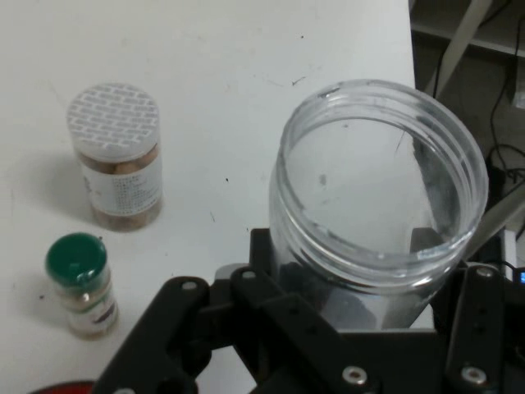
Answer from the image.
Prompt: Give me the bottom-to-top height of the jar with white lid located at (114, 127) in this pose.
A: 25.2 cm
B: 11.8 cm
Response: B

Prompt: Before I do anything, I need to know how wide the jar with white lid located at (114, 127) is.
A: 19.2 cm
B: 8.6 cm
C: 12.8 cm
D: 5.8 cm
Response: D

